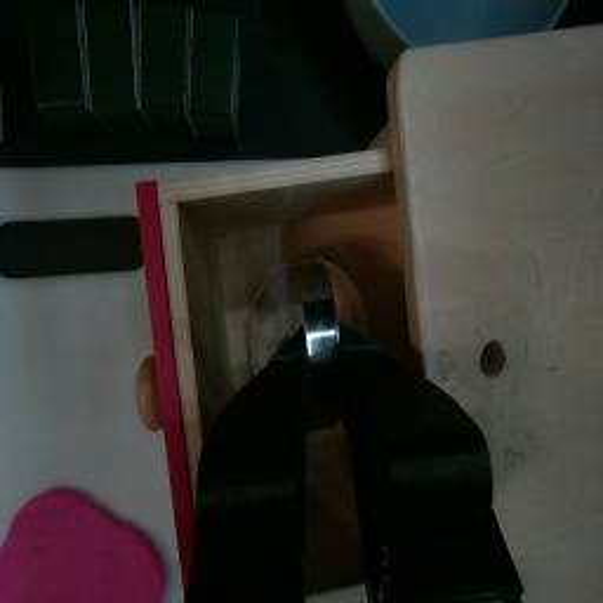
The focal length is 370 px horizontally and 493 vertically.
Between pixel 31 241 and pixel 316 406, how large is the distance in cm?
17.4

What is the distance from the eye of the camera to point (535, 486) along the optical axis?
0.11 m

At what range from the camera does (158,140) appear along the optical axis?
0.20 meters

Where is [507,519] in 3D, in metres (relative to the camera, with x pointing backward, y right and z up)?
(-0.110, 0.062, -0.049)

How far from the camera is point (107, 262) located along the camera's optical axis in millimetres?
199

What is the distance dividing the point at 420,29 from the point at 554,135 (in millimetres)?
134

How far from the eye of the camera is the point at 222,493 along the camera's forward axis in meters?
0.07

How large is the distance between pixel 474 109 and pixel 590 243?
4.7 cm

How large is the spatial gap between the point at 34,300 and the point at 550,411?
0.23 m

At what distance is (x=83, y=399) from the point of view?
0.657ft

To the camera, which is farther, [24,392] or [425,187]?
[24,392]

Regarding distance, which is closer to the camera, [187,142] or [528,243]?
[528,243]

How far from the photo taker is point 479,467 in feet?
0.23

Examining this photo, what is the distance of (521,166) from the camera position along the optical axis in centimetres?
10.7

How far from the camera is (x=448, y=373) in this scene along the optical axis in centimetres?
10.7

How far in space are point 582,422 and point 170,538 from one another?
0.662 feet

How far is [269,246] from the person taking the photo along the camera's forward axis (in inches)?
7.70

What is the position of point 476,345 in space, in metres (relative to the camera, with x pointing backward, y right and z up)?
(-0.107, 0.051, -0.010)

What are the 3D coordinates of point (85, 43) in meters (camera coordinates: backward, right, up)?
(-0.162, -0.095, 0.086)

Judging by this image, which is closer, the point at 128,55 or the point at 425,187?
the point at 425,187

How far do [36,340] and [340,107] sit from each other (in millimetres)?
193
